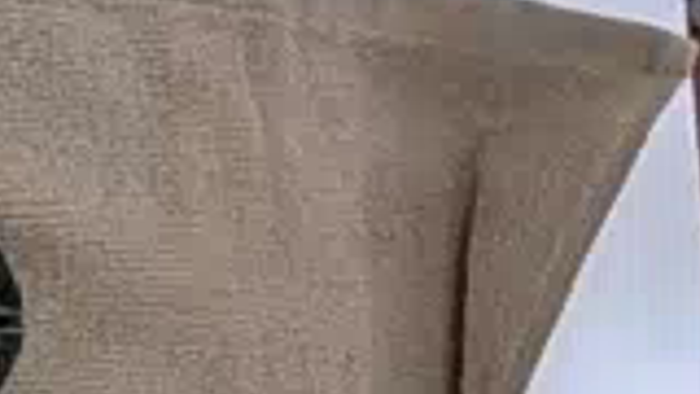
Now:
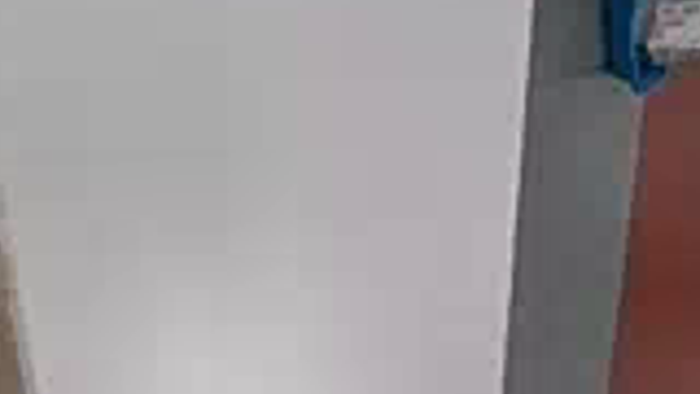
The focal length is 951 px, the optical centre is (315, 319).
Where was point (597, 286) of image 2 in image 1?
out of view
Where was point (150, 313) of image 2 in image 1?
out of view
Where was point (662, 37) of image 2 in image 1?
hidden
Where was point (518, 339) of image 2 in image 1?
out of view
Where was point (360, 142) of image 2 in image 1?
out of view
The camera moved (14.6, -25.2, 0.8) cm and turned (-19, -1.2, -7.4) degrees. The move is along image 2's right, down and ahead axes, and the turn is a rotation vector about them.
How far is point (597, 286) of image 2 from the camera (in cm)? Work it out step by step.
Same point in image 1: out of view, so can't triangulate
Estimated depth ≈ 213.9 cm
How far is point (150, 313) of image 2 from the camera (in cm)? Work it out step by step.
Same point in image 1: out of view, so can't triangulate
Estimated depth ≈ 27.7 cm
